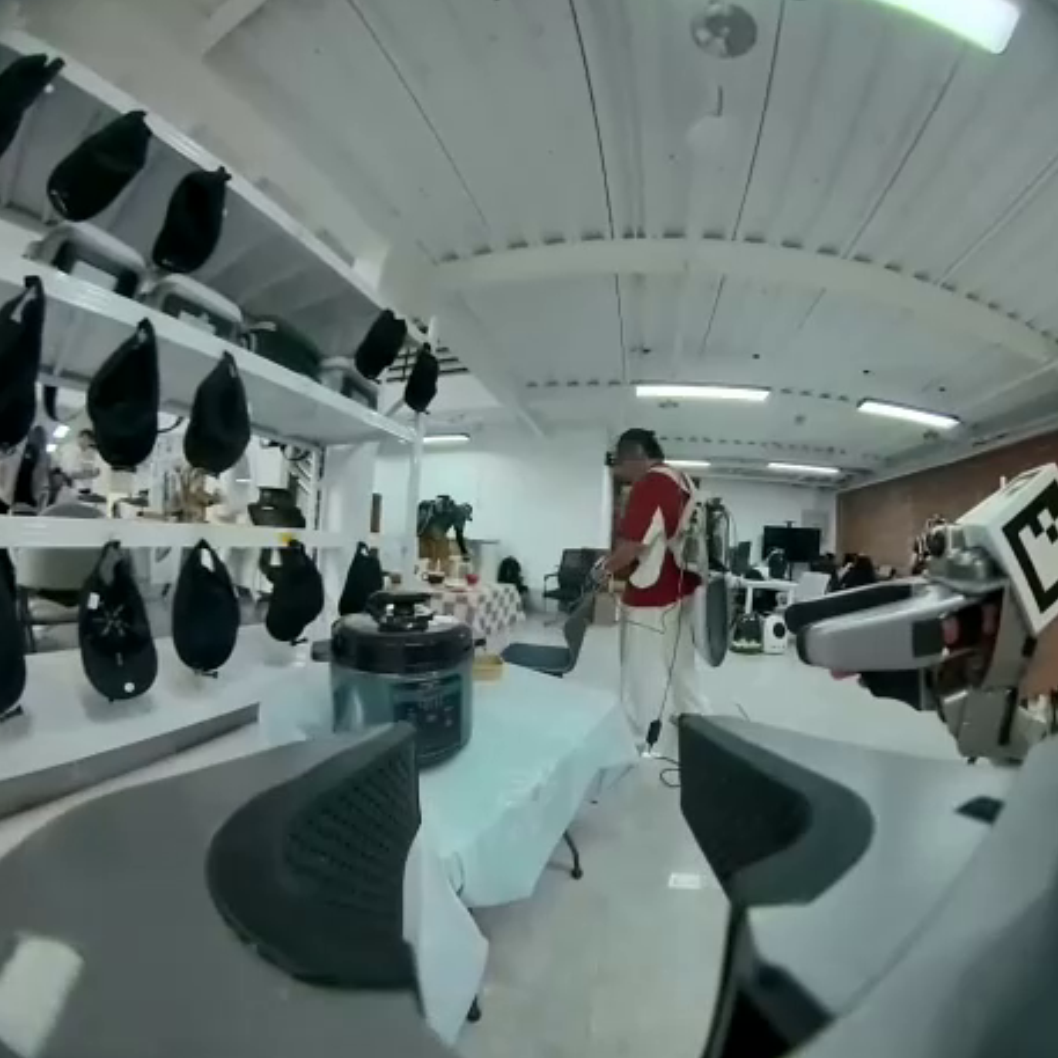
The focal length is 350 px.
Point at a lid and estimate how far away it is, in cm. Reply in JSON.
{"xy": [399, 635], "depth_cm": 51.4}
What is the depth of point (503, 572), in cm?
511.6
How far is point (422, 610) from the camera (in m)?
0.607
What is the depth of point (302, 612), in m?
0.808
